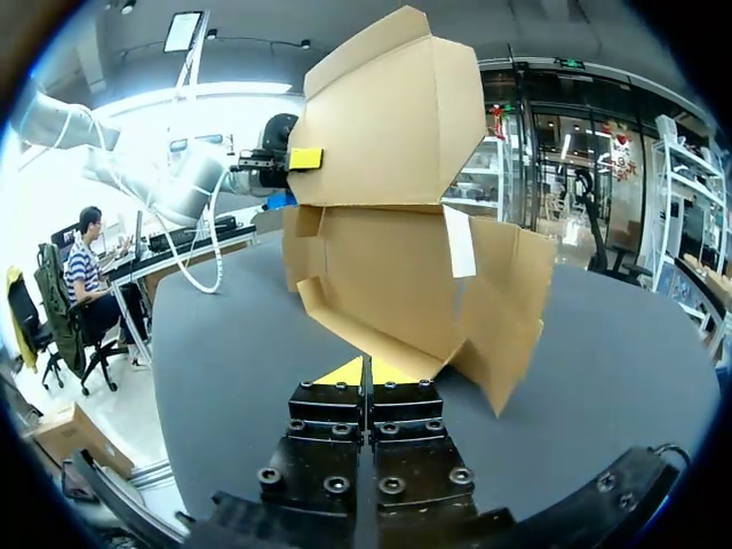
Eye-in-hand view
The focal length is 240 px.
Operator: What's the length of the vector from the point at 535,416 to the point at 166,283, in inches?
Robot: 28.9 inches.
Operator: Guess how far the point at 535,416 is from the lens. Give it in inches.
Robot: 5.2 inches.
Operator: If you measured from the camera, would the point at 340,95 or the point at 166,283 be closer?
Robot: The point at 340,95.
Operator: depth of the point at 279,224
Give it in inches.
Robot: 74.1 inches.
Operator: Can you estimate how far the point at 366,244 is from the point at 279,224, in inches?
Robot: 71.8 inches.
